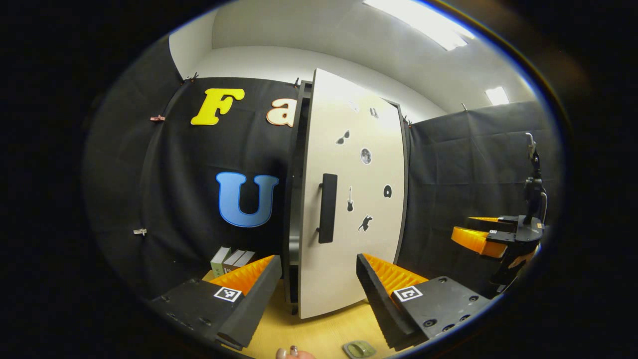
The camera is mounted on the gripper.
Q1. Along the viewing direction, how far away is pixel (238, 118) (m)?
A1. The depth is 0.760 meters.

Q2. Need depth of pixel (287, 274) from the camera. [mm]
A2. 388 millimeters, roughly.

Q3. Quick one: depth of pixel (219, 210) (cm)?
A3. It's 69.8 centimeters away.

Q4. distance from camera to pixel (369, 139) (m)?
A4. 0.418 meters.

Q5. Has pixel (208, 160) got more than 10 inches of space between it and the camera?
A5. Yes

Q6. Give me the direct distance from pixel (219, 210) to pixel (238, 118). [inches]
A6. Estimated: 23.0 inches.

